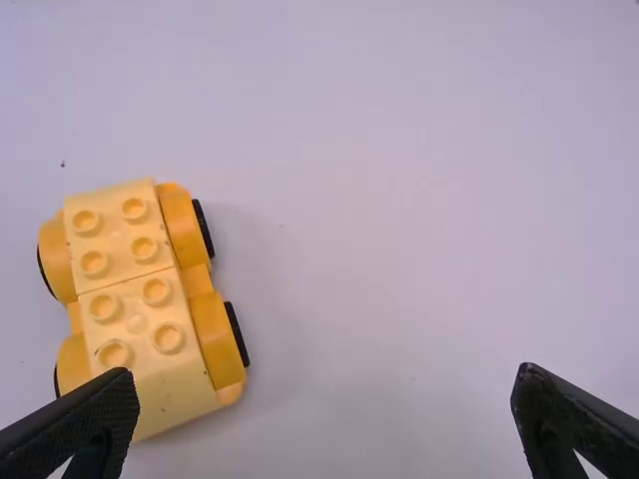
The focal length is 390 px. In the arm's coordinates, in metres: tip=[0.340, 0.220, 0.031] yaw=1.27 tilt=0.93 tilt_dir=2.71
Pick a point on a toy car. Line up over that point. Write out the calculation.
Toy car: pixel (125, 253)
Spot straight below the gripper: (296, 408)
Error right in the picture ≈ -0.064 m
Error up in the picture ≈ 0.046 m
Picture right, in the arm's axes = (cos(yaw), sin(yaw)) = (cos(1.27), sin(1.27)) = (0.296, 0.955)
Picture up, in the arm's axes = (-sin(yaw), cos(yaw)) = (-0.955, 0.296)
Move = error right × picture right + error up × picture up = -0.064 × (0.296, 0.955) + 0.046 × (-0.955, 0.296) = (-0.063, -0.048) m
Target = tip + move = (0.340, 0.220) + (-0.063, -0.048) = (0.277, 0.172) m
Length of the move = √((-0.063)² + (-0.048)²) = 0.079 m
Already lined up (within 0.02 m)? 0.079 ≥ 0.02, so no
